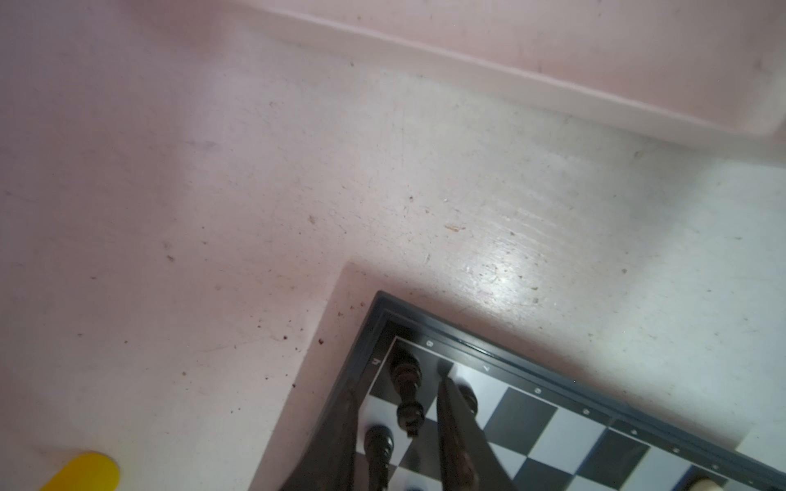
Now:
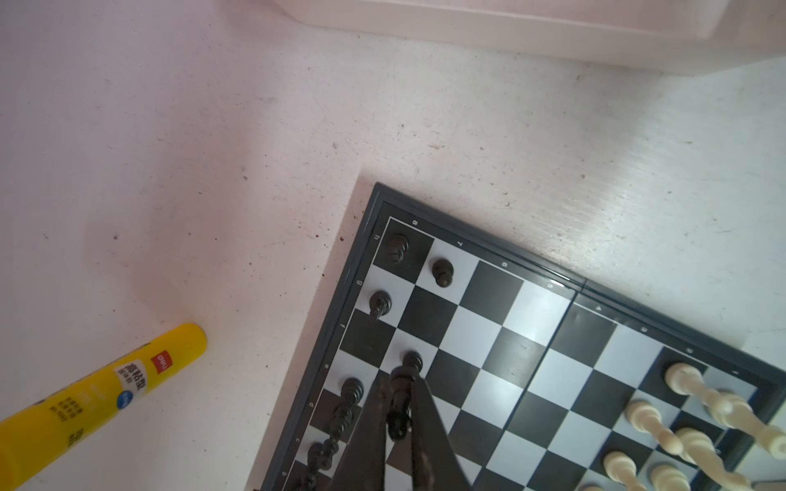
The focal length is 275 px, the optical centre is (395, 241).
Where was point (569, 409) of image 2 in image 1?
out of view
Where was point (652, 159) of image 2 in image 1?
[698, 254]
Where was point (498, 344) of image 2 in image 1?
[520, 476]
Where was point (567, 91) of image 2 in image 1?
[621, 170]
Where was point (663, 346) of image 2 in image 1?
[691, 465]
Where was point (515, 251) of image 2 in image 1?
[551, 377]
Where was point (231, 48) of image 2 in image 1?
[135, 55]
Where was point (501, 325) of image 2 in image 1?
[526, 456]
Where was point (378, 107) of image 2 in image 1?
[377, 170]
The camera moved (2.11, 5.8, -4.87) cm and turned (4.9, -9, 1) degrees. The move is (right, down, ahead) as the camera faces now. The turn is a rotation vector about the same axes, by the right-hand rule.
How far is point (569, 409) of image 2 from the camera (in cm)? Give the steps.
In image 1: out of view, so can't triangulate
Depth by eye ≈ 16.2 cm
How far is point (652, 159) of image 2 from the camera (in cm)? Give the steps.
In image 1: (698, 254)
Lens distortion: small
With the camera's turn undone = (698, 254) rotated by (-4.9, 9, -1) degrees = (819, 276)
Shift in x = 819 − 652 = 167 px
Pixels from centre = 819 − 395 = 424 px
Depth = (focal length × move right − pixels from centre × move ahead) ÷ shift = (275 × 2.11 − 424 × (-4.87)) ÷ 167 = (580.25 − (-2064.88)) ÷ 167 = 2645.13 ÷ 167 = 15.8 cm
